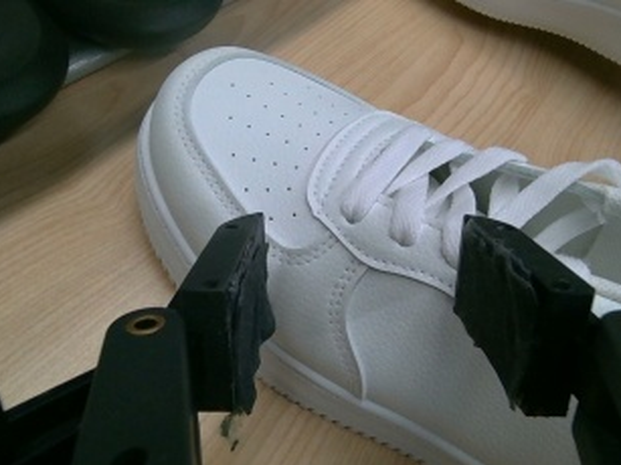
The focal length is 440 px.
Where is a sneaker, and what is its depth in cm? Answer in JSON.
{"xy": [261, 140], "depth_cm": 14.2}
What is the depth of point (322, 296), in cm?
12.2
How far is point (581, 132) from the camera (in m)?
0.307
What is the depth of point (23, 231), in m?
0.167
